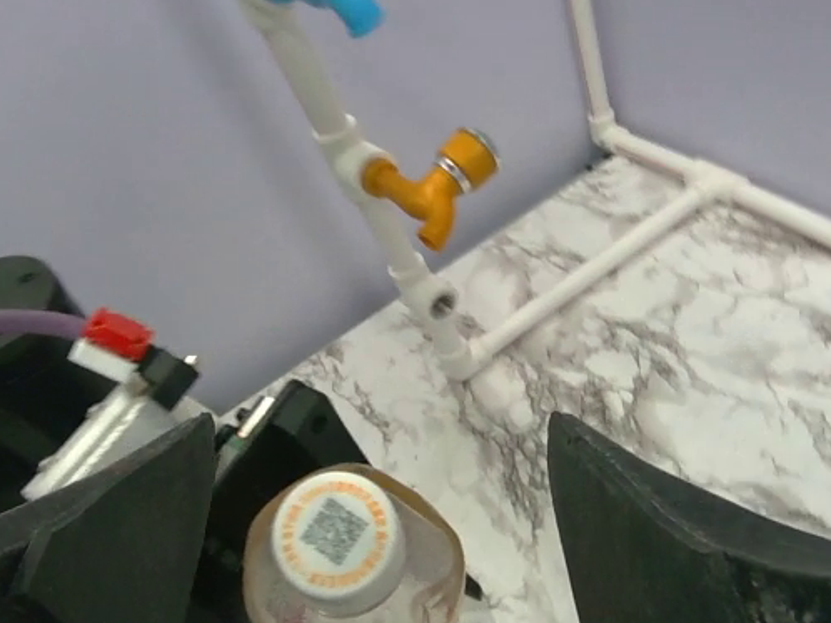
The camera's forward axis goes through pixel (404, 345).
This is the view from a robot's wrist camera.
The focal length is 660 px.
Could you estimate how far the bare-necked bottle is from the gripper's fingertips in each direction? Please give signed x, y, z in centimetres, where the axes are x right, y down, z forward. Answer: (-0.5, 2.8, -0.5)
